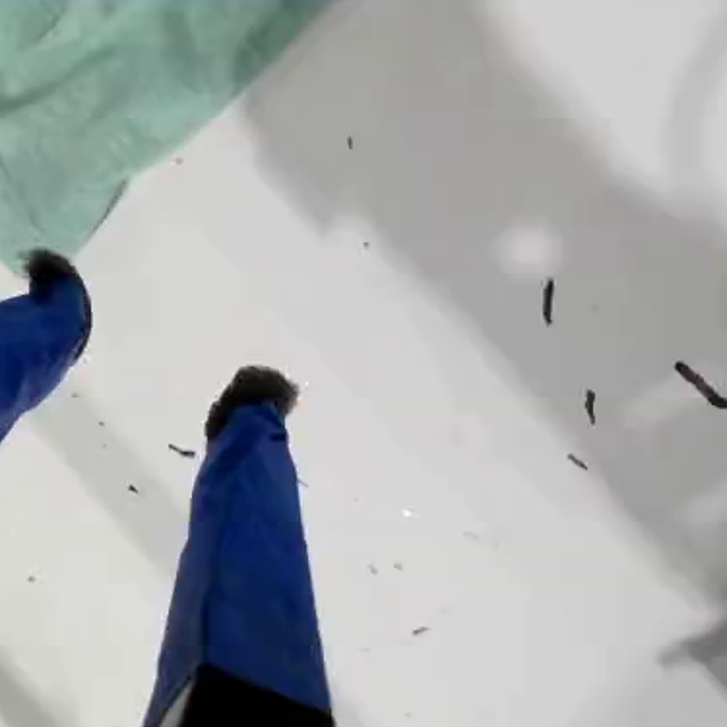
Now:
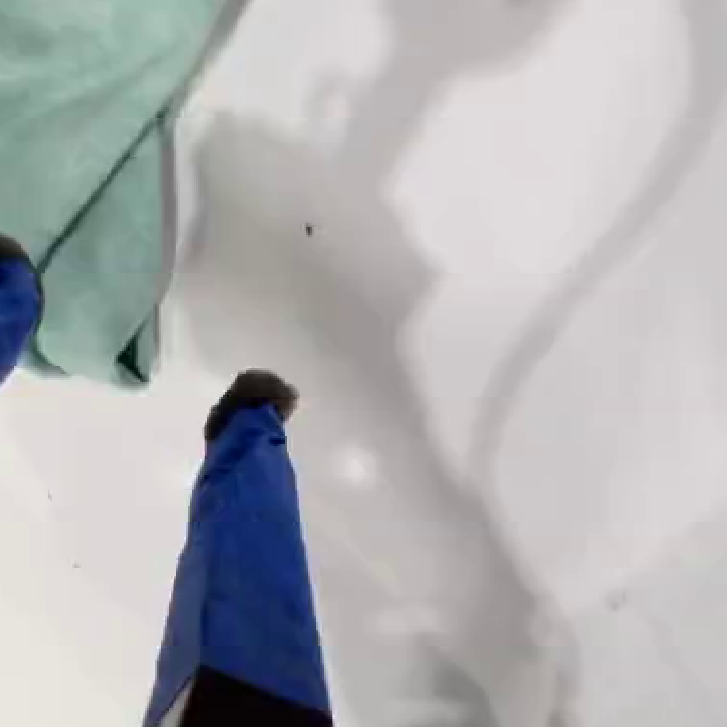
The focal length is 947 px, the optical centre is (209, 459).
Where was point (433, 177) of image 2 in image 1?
out of view
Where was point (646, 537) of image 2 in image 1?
out of view
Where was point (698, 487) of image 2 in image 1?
out of view
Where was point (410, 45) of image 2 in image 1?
out of view
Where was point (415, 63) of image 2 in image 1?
out of view
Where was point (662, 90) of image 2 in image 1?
out of view
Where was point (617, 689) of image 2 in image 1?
out of view
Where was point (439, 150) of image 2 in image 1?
out of view
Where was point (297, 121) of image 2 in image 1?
out of view
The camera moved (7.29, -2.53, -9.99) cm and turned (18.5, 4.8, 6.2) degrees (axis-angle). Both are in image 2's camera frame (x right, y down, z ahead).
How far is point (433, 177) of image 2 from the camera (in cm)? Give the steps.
Match in image 1: out of view, so can't triangulate
Depth by eye ≈ 26.8 cm
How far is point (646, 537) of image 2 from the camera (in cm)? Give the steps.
Match in image 1: out of view, so can't triangulate
Depth by eye ≈ 27.3 cm
